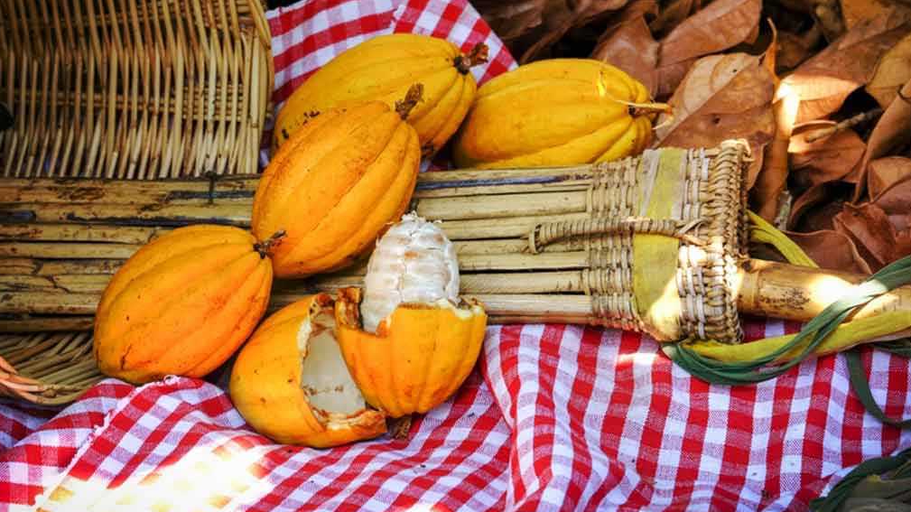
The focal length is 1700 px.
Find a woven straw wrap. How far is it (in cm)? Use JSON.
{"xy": [662, 243], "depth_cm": 130.5}
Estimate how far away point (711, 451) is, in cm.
125.2
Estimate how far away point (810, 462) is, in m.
1.23
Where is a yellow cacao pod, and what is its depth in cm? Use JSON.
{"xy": [391, 84], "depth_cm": 143.2}
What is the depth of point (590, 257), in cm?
133.8
